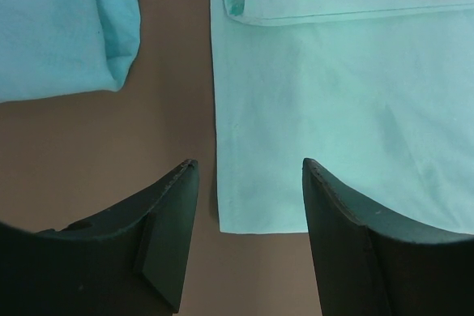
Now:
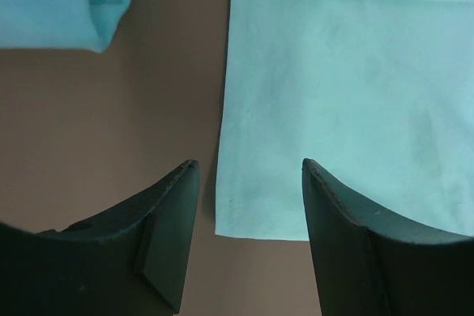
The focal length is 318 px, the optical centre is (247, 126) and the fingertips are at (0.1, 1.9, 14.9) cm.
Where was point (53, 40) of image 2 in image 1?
[82, 85]
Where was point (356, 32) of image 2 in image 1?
[314, 51]
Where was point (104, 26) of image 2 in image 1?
[118, 72]
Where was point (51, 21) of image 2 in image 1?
[80, 72]
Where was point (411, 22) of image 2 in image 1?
[359, 37]
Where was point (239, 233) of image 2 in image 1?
[241, 229]
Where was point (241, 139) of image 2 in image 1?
[234, 149]
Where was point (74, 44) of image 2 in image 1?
[97, 87]
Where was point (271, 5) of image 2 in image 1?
[242, 41]
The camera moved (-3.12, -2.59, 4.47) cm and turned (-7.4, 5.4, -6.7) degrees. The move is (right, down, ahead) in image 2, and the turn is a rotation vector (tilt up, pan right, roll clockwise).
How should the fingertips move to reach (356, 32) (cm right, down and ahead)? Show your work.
Same point in image 1: (314, 51)
Lens distortion: small
With the camera's turn undone = (314, 51) rotated by (7.4, -5.4, 6.7) degrees = (296, 15)
Shift in x = 296 - 356 = -60 px
Pixels from centre = 296 - 247 = 49 px
Depth = (focal length × move right - pixels from centre × move ahead) / shift = (318 × (-3.12) - 49 × 4.47) / (-60) = (-992.16 - 219.03) / (-60) = -1211.19 / (-60) = 20.2 cm
Right of the camera = (x - centre x) × depth / focal length = (356 - 247) × 20.2 / 318 = 6.9 cm
Down from the camera = (y - centre y) × depth / focal length = (32 - 126) × 20.2 / 318 = -6.0 cm
Offset = (right, down, depth) - fingertips = (6.9, -6.0, 20.2) - (0.1, 1.9, 14.9) = (6.8, -7.9, 5.3) cm
Is that point where the fingertips would close? no
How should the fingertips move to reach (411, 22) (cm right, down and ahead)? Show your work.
Same point in image 1: (359, 37)
Lens distortion: small
With the camera's turn undone = (359, 37) rotated by (7.4, -5.4, 6.7) degrees = (342, 7)
Shift in x = 342 - 411 = -69 px
Pixels from centre = 342 - 247 = 95 px
Depth = (focal length × move right - pixels from centre × move ahead) / shift = (318 × (-3.12) - 95 × 4.47) / (-69) = (-992.16 - 424.65) / (-69) = -1416.81 / (-69) = 20.5 cm
Right of the camera ≈ 10.7 cm
Down from the camera ≈ -6.8 cm
Offset = (right, down, depth) - fingertips = (10.7, -6.8, 20.5) - (0.1, 1.9, 14.9) = (10.6, -8.7, 5.6) cm
Is that point where the fingertips would close? no
